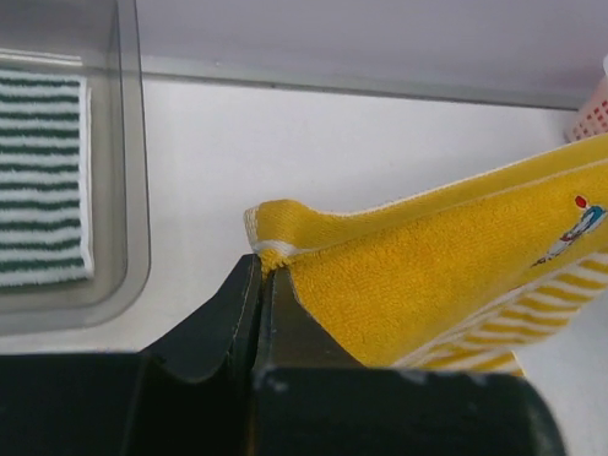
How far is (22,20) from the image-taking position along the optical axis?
39.6cm

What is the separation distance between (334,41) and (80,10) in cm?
25.8

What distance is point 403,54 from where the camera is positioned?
56.2cm

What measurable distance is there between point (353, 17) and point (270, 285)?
44.5 centimetres

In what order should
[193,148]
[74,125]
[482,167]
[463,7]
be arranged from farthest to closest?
[482,167], [463,7], [193,148], [74,125]

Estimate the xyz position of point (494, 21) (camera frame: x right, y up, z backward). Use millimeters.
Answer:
(210, 228, -533)

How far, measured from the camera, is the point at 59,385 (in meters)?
0.032

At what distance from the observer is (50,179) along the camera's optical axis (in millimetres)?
362

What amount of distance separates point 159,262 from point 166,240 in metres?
0.021

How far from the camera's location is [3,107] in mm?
371

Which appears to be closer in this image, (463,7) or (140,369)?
(140,369)

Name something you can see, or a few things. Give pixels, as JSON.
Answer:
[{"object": "tray", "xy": [128, 161]}]

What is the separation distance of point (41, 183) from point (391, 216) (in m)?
0.297

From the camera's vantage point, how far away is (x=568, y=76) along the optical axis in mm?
664

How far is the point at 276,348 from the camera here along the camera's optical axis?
0.262ft

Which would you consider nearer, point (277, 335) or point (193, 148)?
point (277, 335)

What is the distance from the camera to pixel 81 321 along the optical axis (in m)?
0.324

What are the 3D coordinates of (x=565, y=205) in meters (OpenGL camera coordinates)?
(0.118, 0.010, -0.222)
